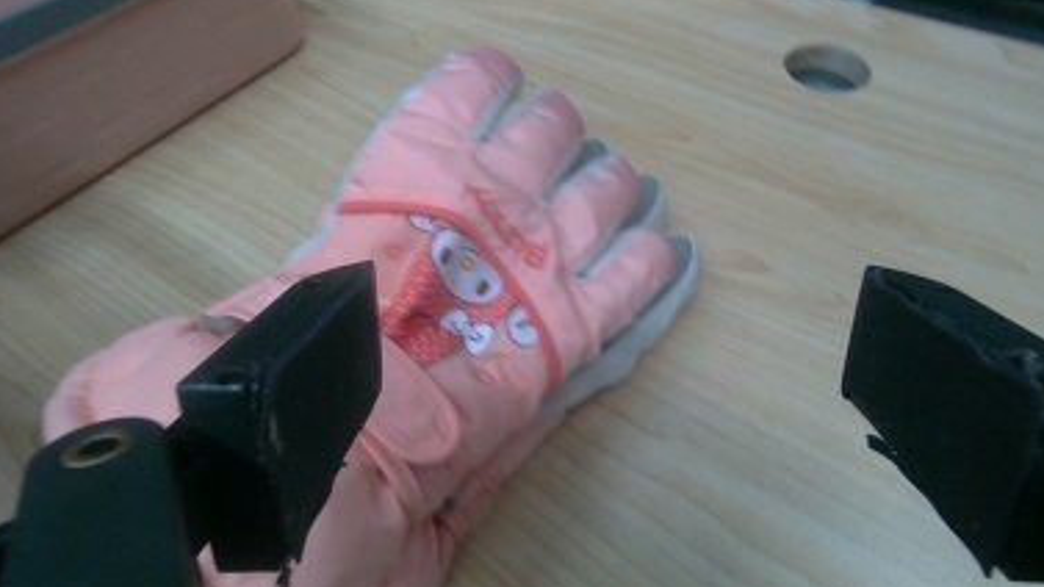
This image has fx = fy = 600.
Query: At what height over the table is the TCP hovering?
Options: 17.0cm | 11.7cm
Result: 11.7cm
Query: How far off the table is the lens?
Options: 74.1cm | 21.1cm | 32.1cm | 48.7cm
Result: 21.1cm
